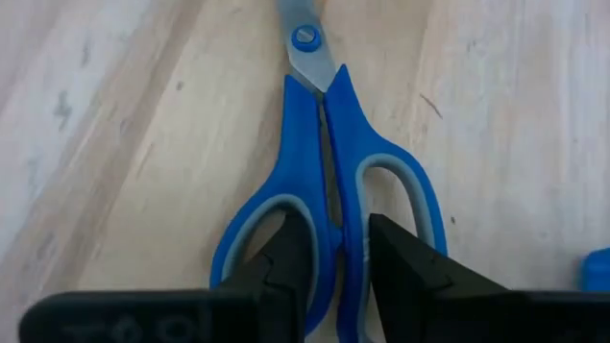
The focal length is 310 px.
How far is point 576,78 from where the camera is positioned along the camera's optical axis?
0.460ft

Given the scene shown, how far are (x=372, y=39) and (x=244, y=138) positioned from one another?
0.223ft

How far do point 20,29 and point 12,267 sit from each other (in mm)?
81

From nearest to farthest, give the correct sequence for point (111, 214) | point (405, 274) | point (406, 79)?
point (405, 274) < point (111, 214) < point (406, 79)

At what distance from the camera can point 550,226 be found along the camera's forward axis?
0.397 ft

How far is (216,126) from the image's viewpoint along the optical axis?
0.364 ft

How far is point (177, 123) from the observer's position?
109 millimetres

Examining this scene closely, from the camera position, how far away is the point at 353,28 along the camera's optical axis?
0.423ft

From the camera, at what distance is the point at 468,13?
14.0 centimetres

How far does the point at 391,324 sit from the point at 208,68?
0.104m

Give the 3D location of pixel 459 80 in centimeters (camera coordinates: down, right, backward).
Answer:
(-3.9, 6.5, -13.1)

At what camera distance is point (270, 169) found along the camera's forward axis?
11.0cm

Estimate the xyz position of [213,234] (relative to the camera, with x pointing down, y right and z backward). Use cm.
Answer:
(2.1, -3.0, -10.2)

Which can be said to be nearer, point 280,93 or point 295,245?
point 295,245

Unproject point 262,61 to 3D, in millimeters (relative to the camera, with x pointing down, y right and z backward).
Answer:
(-42, -16, -119)

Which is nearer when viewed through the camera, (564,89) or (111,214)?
(111,214)

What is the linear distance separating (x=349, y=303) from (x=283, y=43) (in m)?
0.097

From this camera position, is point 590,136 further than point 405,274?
Yes

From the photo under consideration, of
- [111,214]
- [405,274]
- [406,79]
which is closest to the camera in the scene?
[405,274]

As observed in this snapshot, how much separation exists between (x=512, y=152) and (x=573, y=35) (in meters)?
0.073

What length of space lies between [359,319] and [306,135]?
0.198ft

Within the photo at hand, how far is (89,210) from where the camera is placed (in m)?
0.099

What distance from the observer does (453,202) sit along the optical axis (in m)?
0.117
